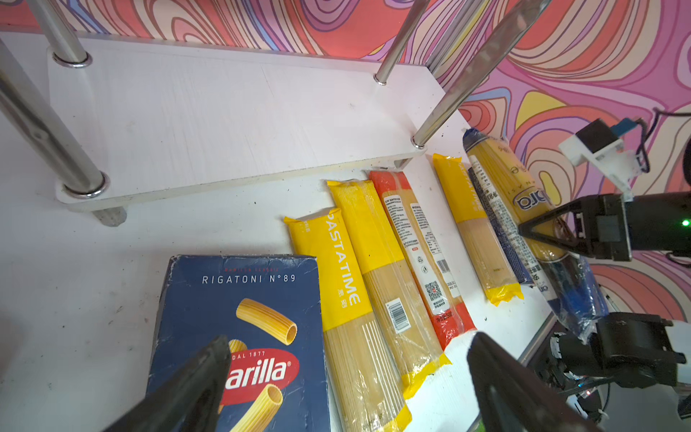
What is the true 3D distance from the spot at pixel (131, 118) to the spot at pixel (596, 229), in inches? 20.6
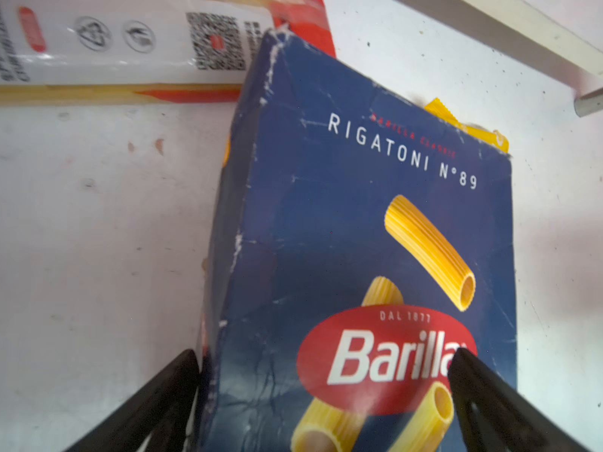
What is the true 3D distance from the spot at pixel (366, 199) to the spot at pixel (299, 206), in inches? 1.1
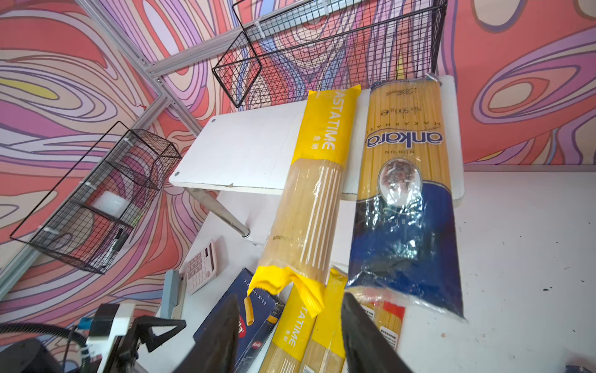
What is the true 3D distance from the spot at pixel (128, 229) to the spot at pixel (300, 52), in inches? 24.9
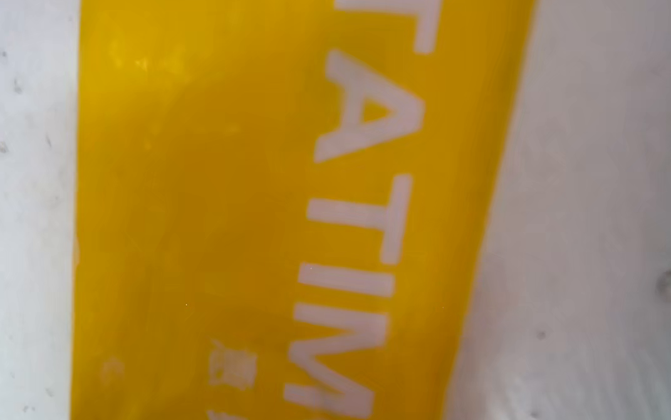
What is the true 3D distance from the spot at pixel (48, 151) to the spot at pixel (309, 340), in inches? 3.1
